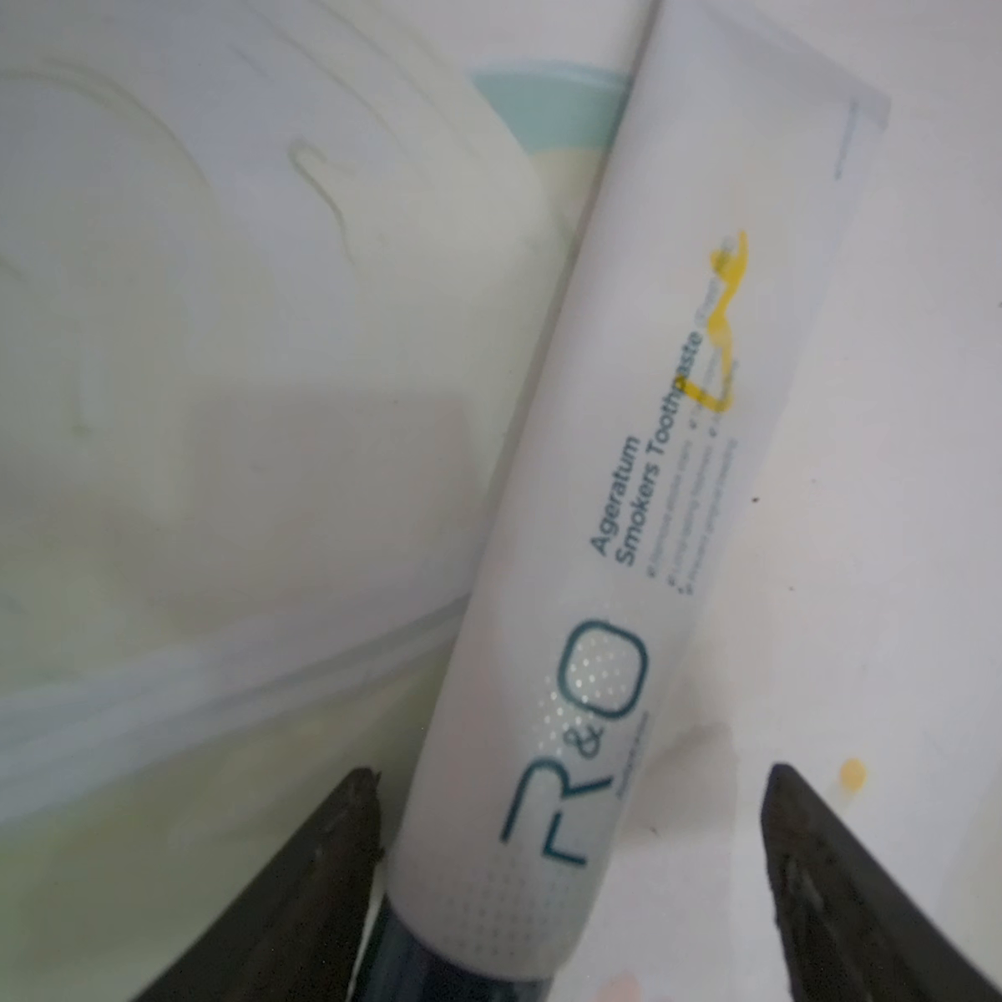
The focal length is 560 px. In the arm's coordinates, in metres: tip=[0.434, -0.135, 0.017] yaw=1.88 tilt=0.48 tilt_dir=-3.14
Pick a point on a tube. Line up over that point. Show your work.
Tube: pixel (661, 434)
Going straight down, the gripper lands at: (581, 793)
Offset right in the image ≈ 0.012 m
Offset up in the image ≈ 0.059 m
Image right, in the arm's axes = (cos(yaw), sin(yaw)) = (cos(1.88), sin(1.88)) = (-0.304, 0.953)
Image up, in the arm's axes = (-sin(yaw), cos(yaw)) = (-0.953, -0.304)
Move = offset right × image right + offset up × image up = 0.012 × (-0.304, 0.953) + 0.059 × (-0.953, -0.304) = (-0.060, -0.006) m
Target = tip + move = (0.434, -0.135) + (-0.060, -0.006) = (0.374, -0.141) m
Distance to move = √((-0.060)² + (-0.006)²) = 0.060 m
Lined up already (within 0.02 m)? 0.060 ≥ 0.02, so no
